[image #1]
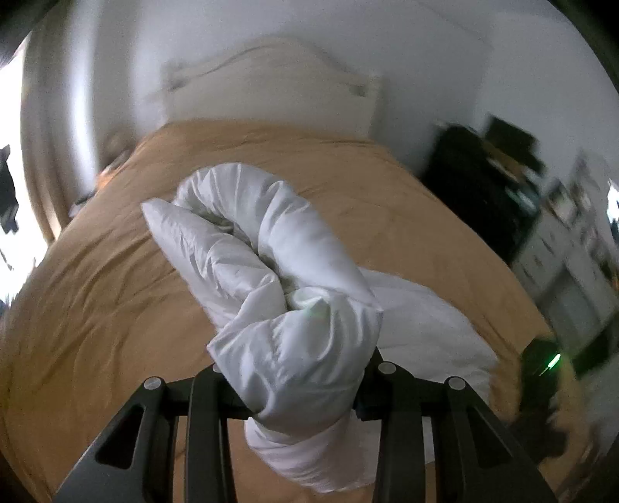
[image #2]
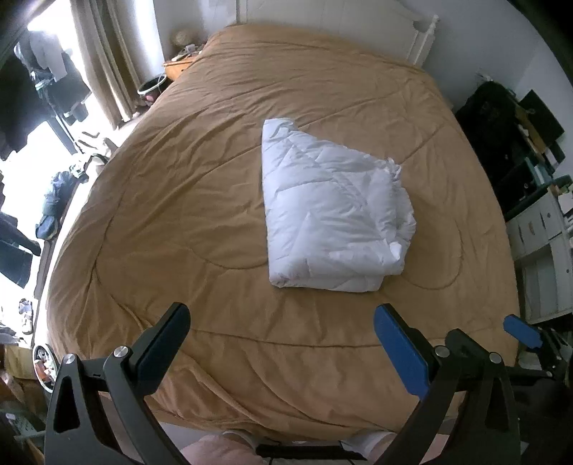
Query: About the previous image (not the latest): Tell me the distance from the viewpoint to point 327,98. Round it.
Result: 130 centimetres
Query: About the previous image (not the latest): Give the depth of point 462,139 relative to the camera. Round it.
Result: 123 centimetres
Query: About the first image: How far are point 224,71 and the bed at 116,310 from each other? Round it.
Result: 147 centimetres
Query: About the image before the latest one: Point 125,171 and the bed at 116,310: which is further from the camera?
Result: point 125,171
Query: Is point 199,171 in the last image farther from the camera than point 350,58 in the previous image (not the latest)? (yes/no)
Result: no
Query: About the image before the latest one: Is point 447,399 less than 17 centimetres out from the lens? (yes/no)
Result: yes
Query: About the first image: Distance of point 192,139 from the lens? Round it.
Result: 107 centimetres
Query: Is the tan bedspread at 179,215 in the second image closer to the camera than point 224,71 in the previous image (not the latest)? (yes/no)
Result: yes
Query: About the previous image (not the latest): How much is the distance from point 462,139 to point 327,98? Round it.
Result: 98 centimetres
